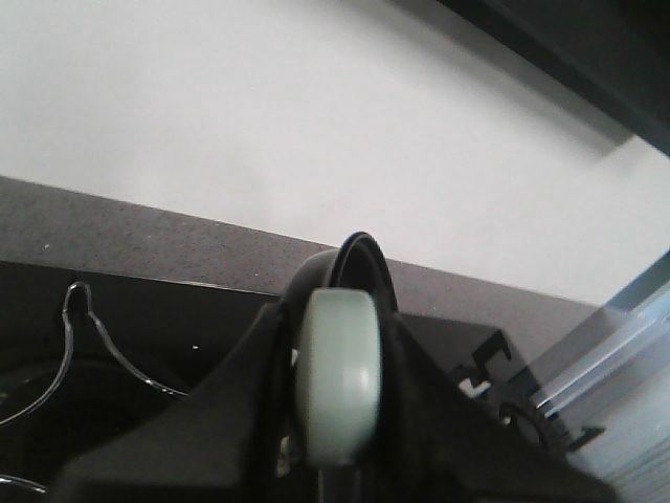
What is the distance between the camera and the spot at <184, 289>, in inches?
18.7
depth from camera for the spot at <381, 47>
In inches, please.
18.5
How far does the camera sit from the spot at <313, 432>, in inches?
3.5
